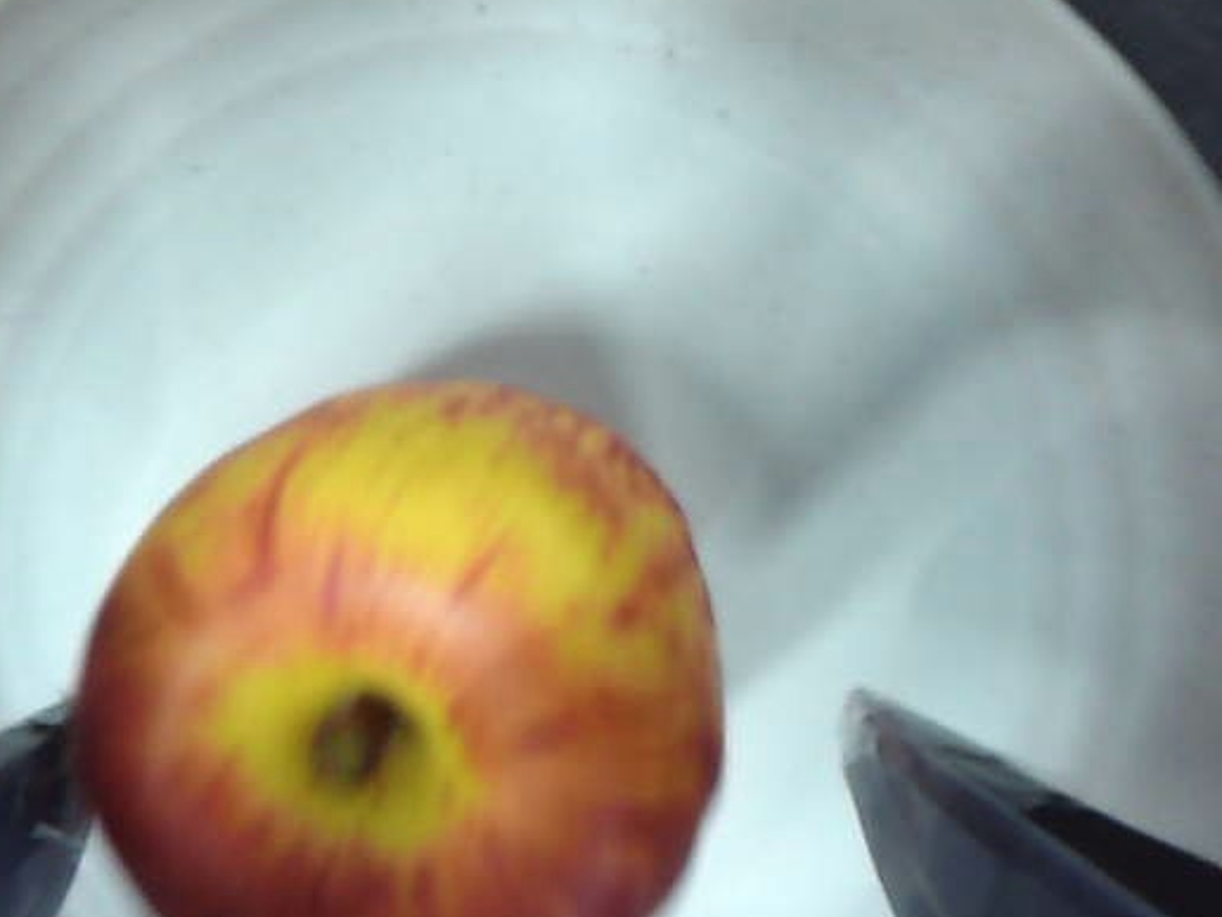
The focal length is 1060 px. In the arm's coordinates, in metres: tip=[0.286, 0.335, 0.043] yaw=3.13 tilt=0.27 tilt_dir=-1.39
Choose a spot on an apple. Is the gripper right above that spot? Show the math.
Apple: pixel (401, 839)
Spot straight below the gripper: (482, 719)
Offset right in the picture ≈ -0.006 m
Offset up in the picture ≈ 0.000 m
Picture right, in the arm's axes = (cos(yaw), sin(yaw)) = (cos(3.13), sin(3.13)) = (-1.000, 0.012)
Picture up, in the arm's axes = (-sin(yaw), cos(yaw)) = (-0.012, -1.000)
Move = offset right × picture right + offset up × picture up = -0.006 × (-1.000, 0.012) + 0.000 × (-0.012, -1.000) = (0.006, 0.000) m
New position = tip + move = (0.286, 0.335) + (0.006, 0.000) = (0.292, 0.335) m
Length of the move = √(0.006² + 0.000²) = 0.006 m
Lined up (within 0.02 m)? 0.006 < 0.02, so yes
